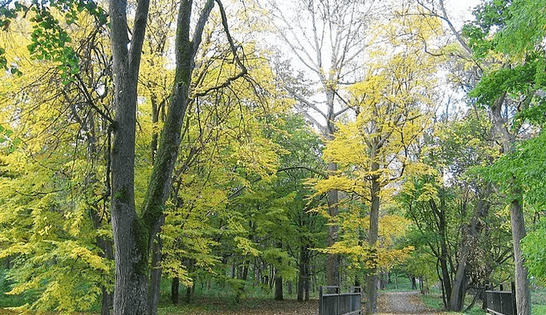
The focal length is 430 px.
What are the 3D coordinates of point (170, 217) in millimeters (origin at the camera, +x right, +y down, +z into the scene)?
(-2992, 1748, 12718)

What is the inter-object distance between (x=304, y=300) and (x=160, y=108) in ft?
57.5

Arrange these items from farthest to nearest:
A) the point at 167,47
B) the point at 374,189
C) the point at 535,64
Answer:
1. the point at 374,189
2. the point at 167,47
3. the point at 535,64

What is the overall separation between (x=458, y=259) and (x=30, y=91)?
66.6 feet

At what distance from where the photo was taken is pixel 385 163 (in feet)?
50.4

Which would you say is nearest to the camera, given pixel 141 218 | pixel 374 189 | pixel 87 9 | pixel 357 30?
pixel 87 9

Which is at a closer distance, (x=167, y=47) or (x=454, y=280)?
(x=167, y=47)

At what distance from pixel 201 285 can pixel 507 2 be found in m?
27.6

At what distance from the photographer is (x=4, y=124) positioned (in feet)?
28.5

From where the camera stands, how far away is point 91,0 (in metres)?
4.17

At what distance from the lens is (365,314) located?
15.8 metres

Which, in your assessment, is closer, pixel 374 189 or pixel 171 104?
pixel 171 104

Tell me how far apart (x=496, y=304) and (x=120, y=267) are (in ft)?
37.0

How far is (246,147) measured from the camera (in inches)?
309

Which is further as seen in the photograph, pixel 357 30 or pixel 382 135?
pixel 357 30

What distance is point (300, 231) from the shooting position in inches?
912

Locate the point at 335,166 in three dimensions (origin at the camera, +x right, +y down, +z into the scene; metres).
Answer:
(2.68, 0.40, 18.55)

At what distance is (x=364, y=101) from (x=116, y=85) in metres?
11.5

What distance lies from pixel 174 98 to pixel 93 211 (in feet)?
29.1

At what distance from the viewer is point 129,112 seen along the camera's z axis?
15.5 ft

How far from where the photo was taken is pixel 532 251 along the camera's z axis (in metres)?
5.30

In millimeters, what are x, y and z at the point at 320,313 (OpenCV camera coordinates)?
(1005, 3276, 9113)

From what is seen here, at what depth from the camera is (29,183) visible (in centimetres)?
1123
